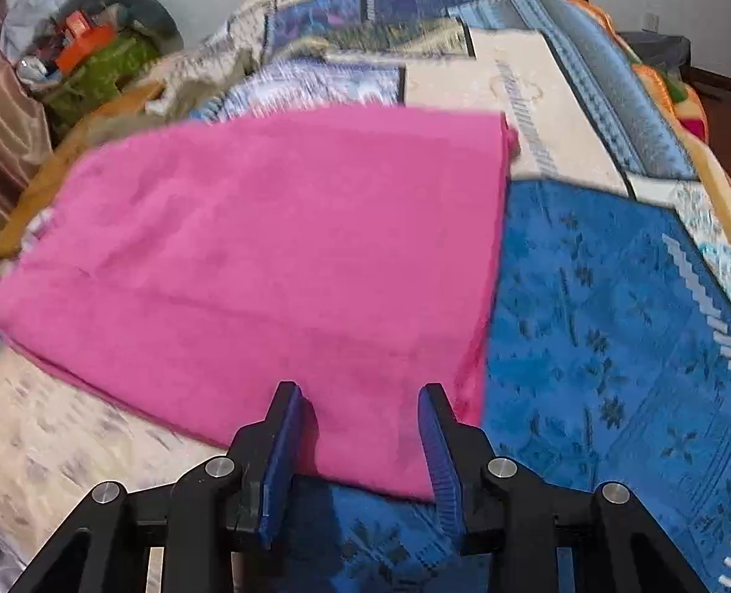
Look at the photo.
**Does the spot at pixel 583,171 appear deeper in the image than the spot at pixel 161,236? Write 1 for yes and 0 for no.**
1

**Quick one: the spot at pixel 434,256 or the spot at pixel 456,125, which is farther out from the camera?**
spot at pixel 456,125

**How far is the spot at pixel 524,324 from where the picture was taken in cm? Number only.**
16.5

